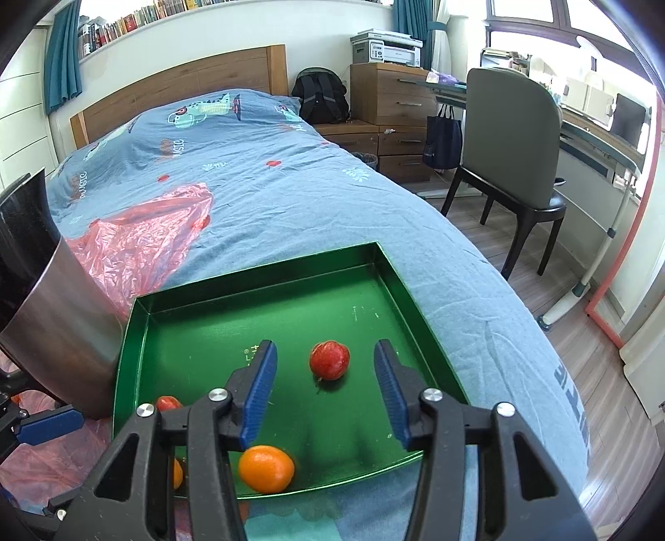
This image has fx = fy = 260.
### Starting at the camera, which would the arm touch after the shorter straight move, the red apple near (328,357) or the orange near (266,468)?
The orange.

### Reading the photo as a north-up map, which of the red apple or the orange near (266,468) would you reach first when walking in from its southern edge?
The orange.

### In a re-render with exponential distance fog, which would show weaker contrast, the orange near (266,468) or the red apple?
The red apple.

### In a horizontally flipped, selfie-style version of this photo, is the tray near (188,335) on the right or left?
Right.

